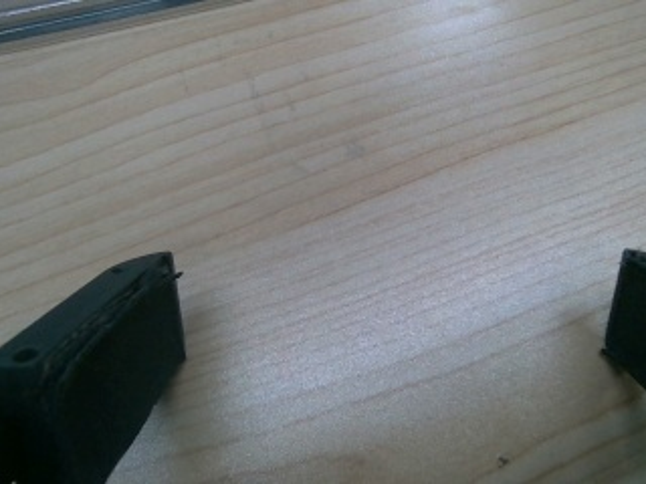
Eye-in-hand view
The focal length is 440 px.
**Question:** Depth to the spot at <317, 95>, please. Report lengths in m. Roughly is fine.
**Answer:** Somewhere near 0.13 meters.

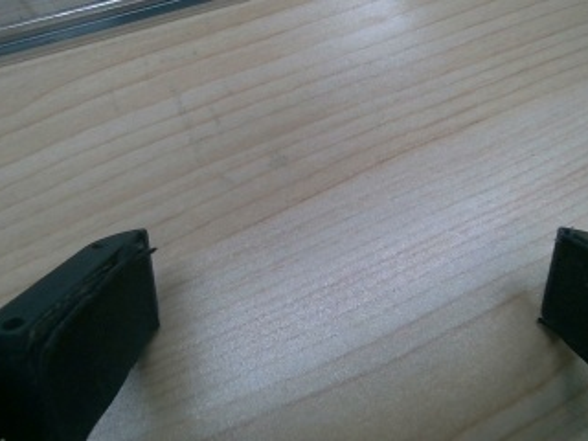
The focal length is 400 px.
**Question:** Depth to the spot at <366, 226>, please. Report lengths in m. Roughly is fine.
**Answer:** Somewhere near 0.11 meters.

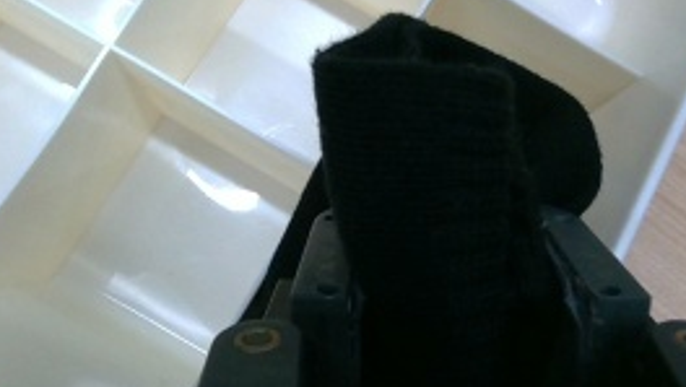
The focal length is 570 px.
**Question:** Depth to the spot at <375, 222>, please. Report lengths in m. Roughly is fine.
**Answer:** Somewhere near 0.07 meters.

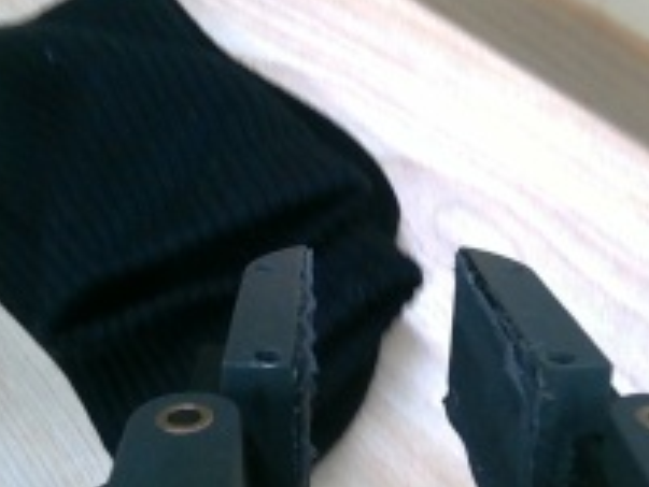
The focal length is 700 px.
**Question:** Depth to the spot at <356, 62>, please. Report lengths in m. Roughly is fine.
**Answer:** Somewhere near 0.19 meters.

